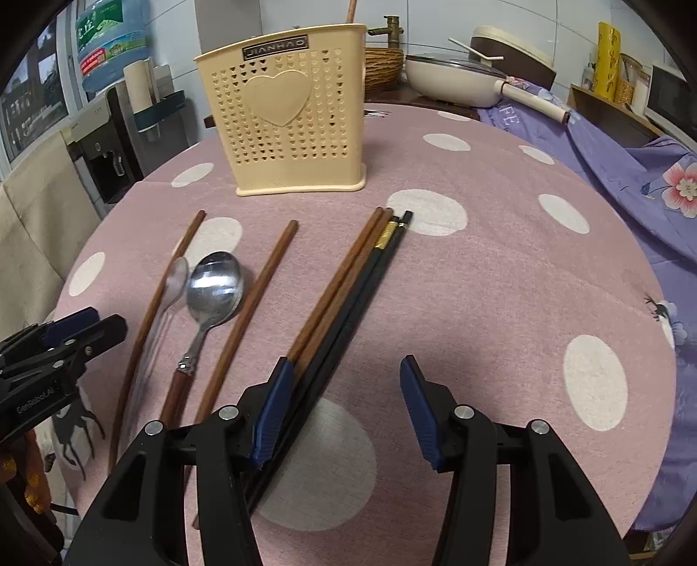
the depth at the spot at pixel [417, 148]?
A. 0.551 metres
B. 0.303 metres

B

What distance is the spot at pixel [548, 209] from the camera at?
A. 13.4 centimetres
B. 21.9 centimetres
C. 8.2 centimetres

B

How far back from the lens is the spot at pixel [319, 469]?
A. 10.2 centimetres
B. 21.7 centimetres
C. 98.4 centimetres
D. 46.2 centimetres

A

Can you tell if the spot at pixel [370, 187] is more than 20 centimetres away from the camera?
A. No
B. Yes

B

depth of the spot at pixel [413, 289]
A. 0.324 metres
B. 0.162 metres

B

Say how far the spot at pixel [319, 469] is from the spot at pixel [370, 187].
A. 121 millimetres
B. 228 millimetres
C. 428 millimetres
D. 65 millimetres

B

